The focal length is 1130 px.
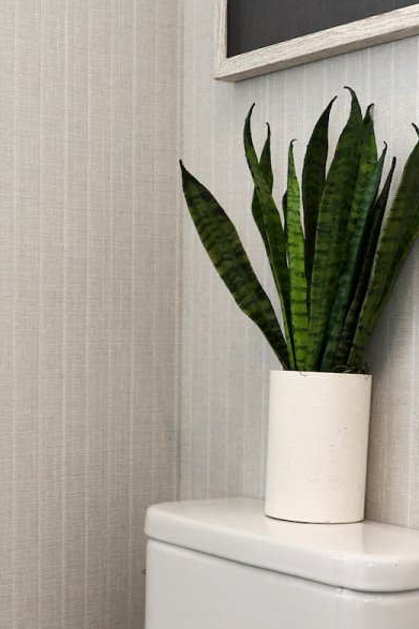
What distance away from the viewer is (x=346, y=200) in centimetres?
115

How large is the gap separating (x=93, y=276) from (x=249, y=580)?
18.9 inches

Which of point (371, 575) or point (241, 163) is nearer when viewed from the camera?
point (371, 575)

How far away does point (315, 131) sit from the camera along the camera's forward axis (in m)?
1.19

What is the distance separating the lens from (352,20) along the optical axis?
123 centimetres

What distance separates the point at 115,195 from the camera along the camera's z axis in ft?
4.81

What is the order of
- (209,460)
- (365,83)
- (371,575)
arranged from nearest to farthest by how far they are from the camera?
(371,575)
(365,83)
(209,460)

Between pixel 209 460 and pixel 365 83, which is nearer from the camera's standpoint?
pixel 365 83

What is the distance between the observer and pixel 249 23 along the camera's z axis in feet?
4.51

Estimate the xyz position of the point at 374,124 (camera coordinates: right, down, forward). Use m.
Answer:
(0.18, -0.21, 1.24)

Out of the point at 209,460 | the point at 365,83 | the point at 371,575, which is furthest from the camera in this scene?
the point at 209,460

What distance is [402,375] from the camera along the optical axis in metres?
1.20

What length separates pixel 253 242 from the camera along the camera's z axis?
1.40m

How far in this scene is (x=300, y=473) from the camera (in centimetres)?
116

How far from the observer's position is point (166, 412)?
1.52 meters

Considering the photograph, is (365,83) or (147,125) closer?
(365,83)

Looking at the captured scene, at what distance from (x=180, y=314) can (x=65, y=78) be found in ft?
1.14

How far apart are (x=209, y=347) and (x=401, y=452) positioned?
1.17ft

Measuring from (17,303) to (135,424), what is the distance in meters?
0.24

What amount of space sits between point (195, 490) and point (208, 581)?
0.32 meters

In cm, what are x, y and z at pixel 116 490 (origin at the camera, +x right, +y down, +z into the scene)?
(-12, 23, 148)

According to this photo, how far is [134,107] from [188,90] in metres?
0.08

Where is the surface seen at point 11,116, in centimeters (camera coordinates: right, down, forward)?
(-24, -24, 137)
